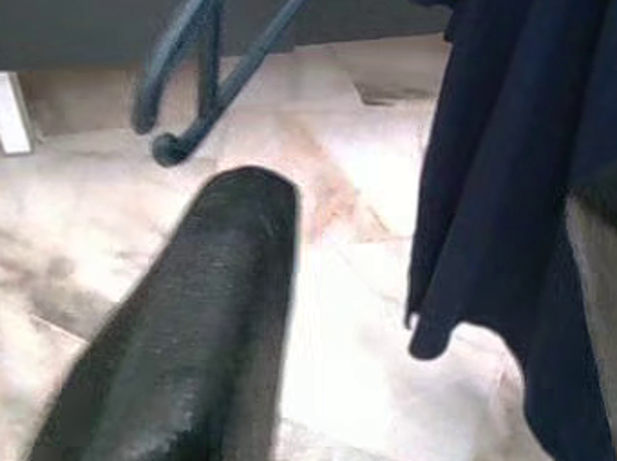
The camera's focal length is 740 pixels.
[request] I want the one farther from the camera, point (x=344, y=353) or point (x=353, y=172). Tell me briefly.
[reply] Seen from the camera, of point (x=344, y=353) and point (x=353, y=172) the further one is point (x=353, y=172).
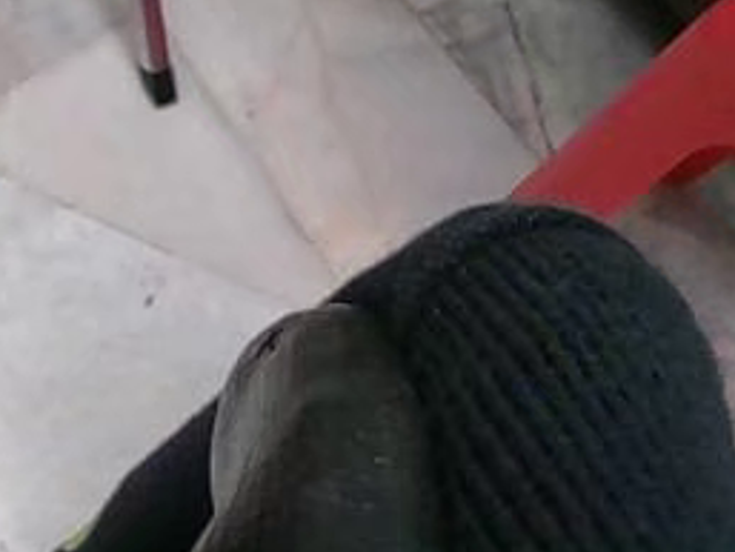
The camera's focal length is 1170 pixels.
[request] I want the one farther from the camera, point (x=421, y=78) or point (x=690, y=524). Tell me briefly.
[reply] Seen from the camera, of point (x=421, y=78) and point (x=690, y=524) the further one is point (x=421, y=78).
